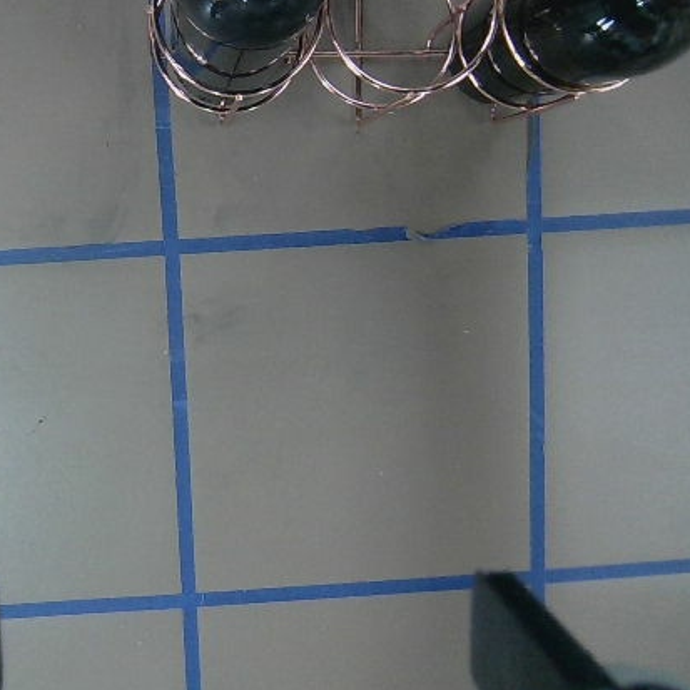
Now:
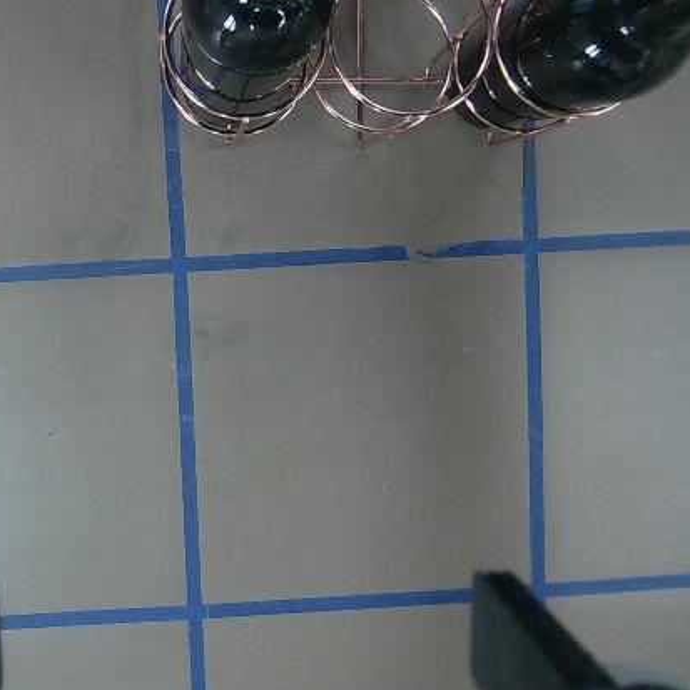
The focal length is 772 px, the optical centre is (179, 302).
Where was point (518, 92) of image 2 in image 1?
[524, 66]
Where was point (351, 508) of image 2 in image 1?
[348, 495]
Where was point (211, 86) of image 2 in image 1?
[202, 60]
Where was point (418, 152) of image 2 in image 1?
[418, 129]
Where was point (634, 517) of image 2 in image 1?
[636, 502]
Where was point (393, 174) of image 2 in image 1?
[392, 152]
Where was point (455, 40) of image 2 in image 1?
[458, 12]
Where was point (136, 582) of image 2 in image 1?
[128, 571]
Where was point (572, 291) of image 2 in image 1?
[576, 272]
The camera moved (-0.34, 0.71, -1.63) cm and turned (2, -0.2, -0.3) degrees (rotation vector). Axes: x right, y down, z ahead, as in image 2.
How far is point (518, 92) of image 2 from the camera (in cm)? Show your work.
Match in image 1: (524, 66)
Lens distortion: small
Corrected for the turn = (524, 66) rotated by (-2, 0.2, 0.3) degrees = (525, 97)
Disparity in x = 525 − 518 = 7 px, too small to triangulate
Depth by eye ≈ 40.9 cm
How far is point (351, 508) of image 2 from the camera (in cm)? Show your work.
Match in image 1: (348, 495)
Lens distortion: small
Corrected for the turn = (348, 495) rotated by (-2, 0.2, 0.3) degrees = (351, 525)
Disparity in y = 525 − 508 = 17 px
Pixels from centre = 525 − 302 = 223 px
Depth = (focal length × move down − pixels from centre × move ahead) / disparity = (772 × 0.71 − 223 × (-1.63)) / 17 = (548.12 − (-363.49)) / 17 = 911.61 / 17 = 53.6 cm
